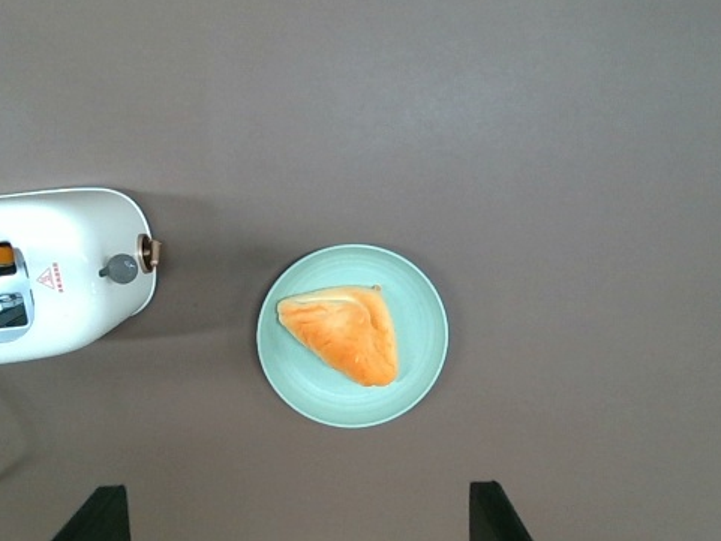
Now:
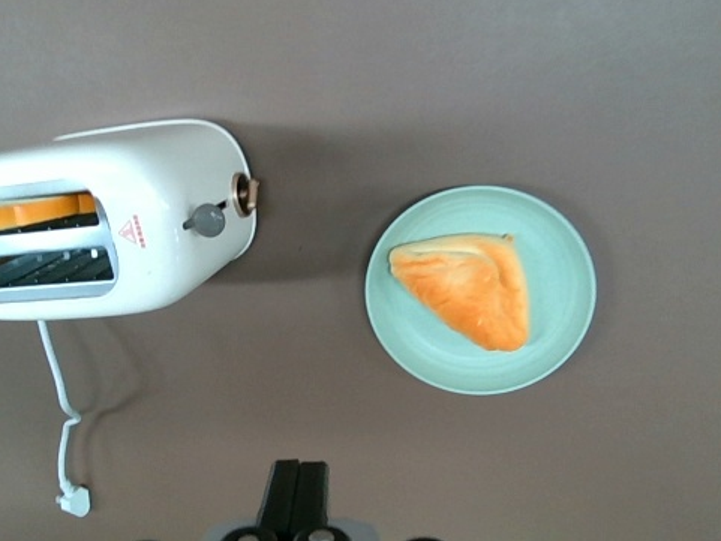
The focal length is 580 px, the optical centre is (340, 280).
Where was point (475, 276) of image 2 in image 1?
[352, 319]
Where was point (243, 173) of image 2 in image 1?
[146, 234]
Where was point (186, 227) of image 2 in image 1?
[102, 274]
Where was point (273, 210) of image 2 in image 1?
[171, 270]
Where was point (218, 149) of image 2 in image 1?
[125, 211]
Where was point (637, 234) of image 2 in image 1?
[476, 283]
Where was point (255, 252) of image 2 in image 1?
[154, 309]
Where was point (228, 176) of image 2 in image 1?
[134, 235]
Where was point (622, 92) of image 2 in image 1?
[455, 172]
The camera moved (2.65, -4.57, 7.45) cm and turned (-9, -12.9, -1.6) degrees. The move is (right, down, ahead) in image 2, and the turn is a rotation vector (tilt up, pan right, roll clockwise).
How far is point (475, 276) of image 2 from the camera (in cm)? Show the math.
Match in image 1: (352, 319)
Lens distortion: small
Without the rotation = (352, 319) rotated by (9, 12.9, 1.6) degrees = (486, 229)
Disparity in y = 229 − 276 = -47 px
Pixels from centre = 229 − 280 = -51 px
Depth = (focal length × move down − pixels from centre × move ahead) / disparity = (580 × (-4.57) − (-51) × 7.45) / (-47) = (-2650.6 − (-379.95)) / (-47) = -2270.65 / (-47) = 48.3 cm
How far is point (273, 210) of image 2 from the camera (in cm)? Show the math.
Match in image 1: (171, 270)
Lens distortion: small
Without the rotation = (171, 270) rotated by (9, 12.9, 1.6) degrees = (306, 177)
Disparity in x = 306 − 273 = 33 px
Pixels from centre = 306 − 340 = -34 px
Depth = (focal length × move right − pixels from centre × move ahead) / disparity = (580 × 2.65 − (-34) × 7.45) / 33 = (1537 − (-253.3)) / 33 = 1790.3 / 33 = 54.3 cm
